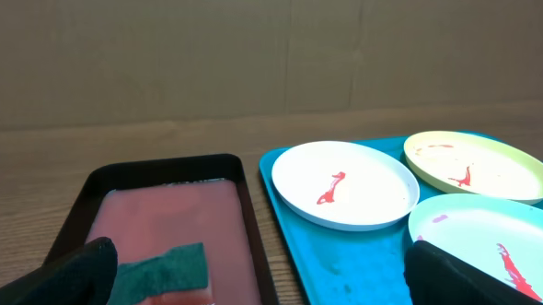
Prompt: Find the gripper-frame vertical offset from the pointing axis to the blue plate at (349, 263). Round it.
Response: Down 16 centimeters

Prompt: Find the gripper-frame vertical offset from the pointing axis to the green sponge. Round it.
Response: Down 14 centimeters

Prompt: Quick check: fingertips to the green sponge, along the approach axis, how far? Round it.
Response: 11 centimeters

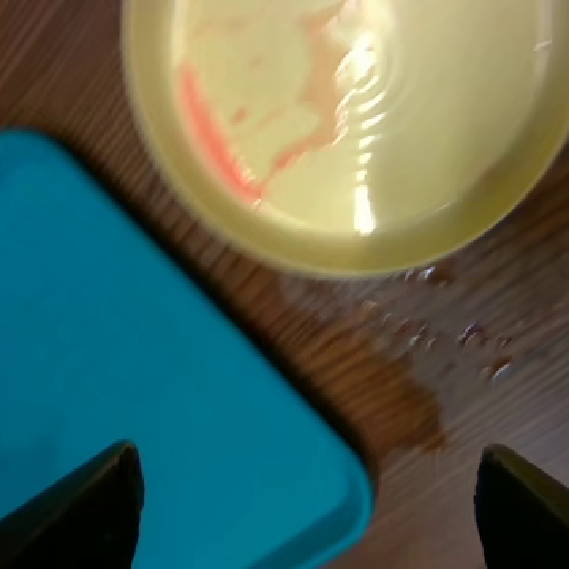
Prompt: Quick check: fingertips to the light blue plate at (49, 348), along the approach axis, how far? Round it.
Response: 20 centimeters

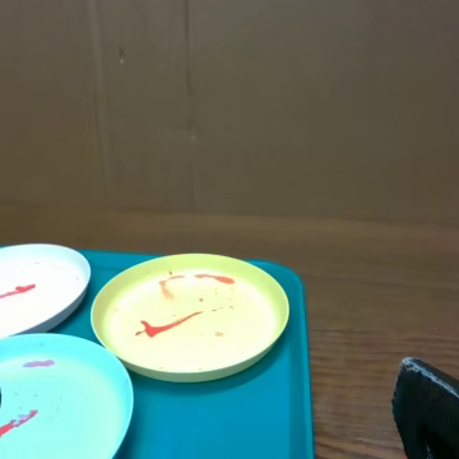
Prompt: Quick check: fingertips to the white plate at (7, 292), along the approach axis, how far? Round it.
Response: 31 centimeters

